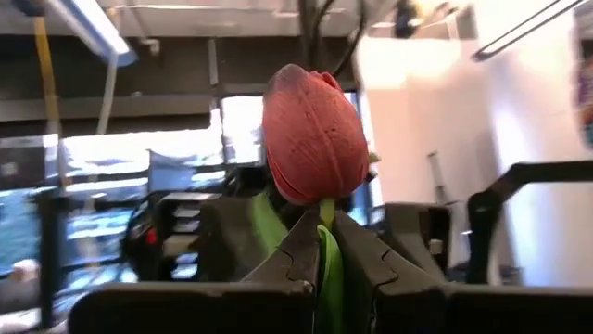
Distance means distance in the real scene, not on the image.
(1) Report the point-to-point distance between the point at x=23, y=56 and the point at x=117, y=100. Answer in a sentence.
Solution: The actual distance between the point at x=23, y=56 and the point at x=117, y=100 is close to 0.94 m.
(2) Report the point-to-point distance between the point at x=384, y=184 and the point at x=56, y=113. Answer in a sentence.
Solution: The actual distance between the point at x=384, y=184 and the point at x=56, y=113 is close to 3.50 m.
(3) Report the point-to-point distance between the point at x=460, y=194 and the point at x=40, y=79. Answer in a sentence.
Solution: The actual distance between the point at x=460, y=194 and the point at x=40, y=79 is close to 4.59 m.
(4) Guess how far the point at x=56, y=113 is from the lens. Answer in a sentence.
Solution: From the viewpoint of this photo, the point at x=56, y=113 is 3.06 m away.
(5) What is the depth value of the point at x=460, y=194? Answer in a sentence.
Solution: The estimated depth of the point at x=460, y=194 from the camera is 3.29 m.
